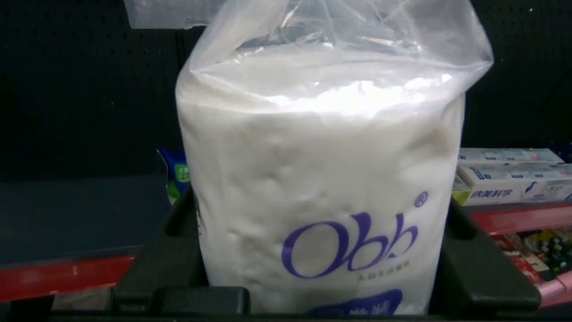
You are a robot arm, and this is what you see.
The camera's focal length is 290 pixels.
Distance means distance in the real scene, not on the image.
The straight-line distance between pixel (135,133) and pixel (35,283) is 275 mm.
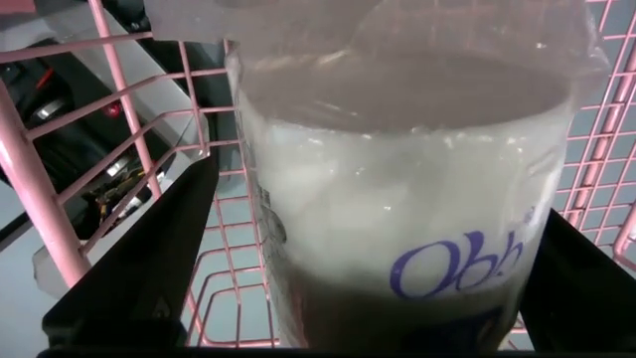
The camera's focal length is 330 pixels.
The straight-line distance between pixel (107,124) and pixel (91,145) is 71 mm.
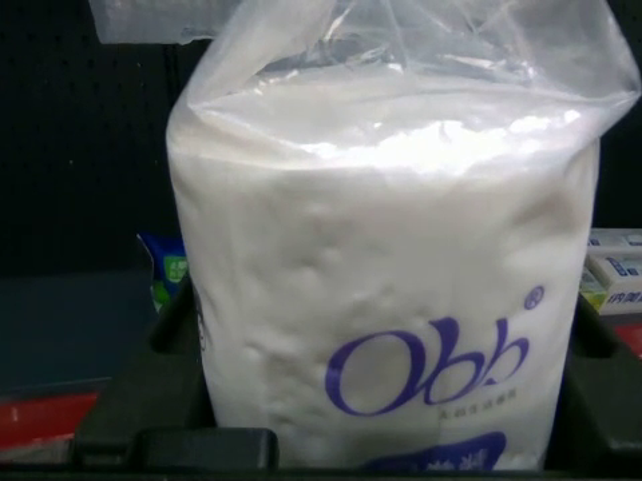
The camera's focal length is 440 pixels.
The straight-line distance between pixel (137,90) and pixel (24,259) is 221 mm.
